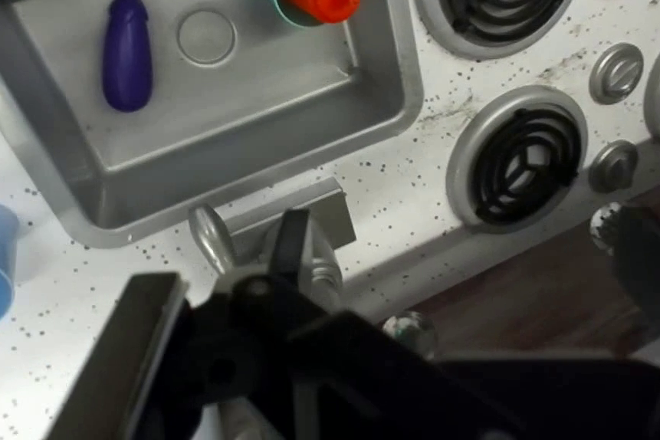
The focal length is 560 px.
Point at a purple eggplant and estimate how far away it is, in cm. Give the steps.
Location: (129, 69)
Opposite edges: (104, 43), (149, 43)
Apparent span = 149 - 104 = 45 px
True span ~ 2.7 cm
Distance from the camera = focal length * true span / apparent span = 560 * 2.7 / 45 = 33.6 cm
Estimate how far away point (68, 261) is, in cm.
36.5
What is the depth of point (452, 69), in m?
0.408
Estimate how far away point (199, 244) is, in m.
0.368
